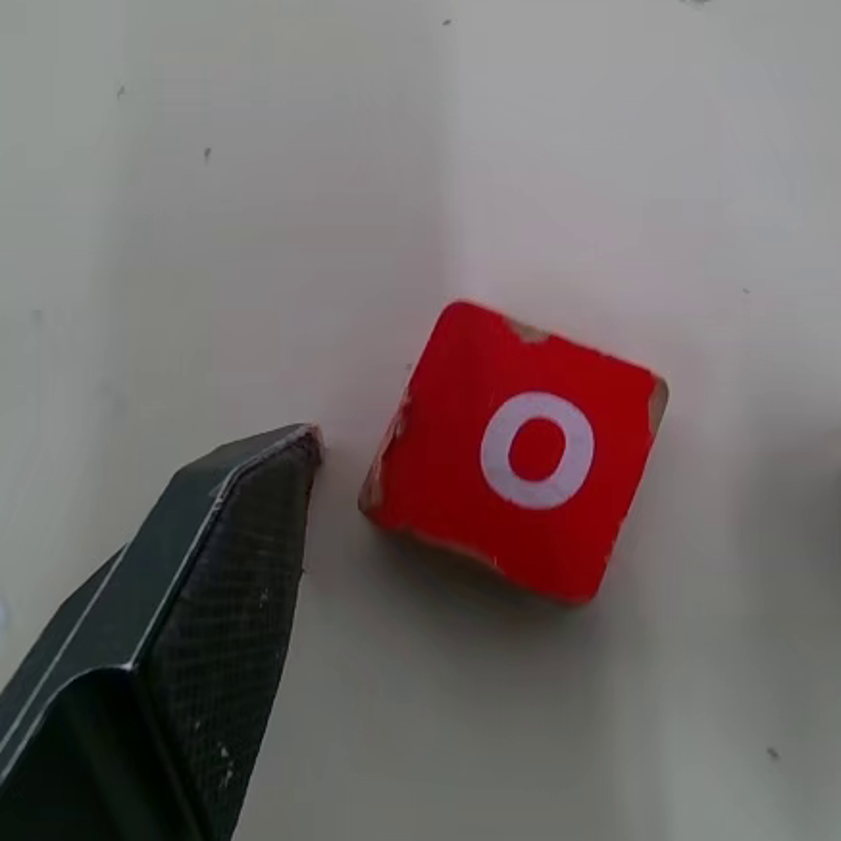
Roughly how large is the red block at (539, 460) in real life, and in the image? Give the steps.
Physical span ≈ 2.9 cm
Edges: (401, 407), (631, 496)
Apparent span = √((631 - 401)² + (496 - 407)²) = 247 px
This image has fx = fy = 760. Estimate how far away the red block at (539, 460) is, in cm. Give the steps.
Distance = focal length · physical span / apparent span = 760 · 2.9 / 247 = 8.9 cm
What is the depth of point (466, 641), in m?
0.091
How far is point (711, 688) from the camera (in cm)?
9.0
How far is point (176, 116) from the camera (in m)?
0.107
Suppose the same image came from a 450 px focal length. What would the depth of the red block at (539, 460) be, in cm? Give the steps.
Distance = focal length · physical span / apparent span = 450 · 2.9 / 247 = 5.3 cm
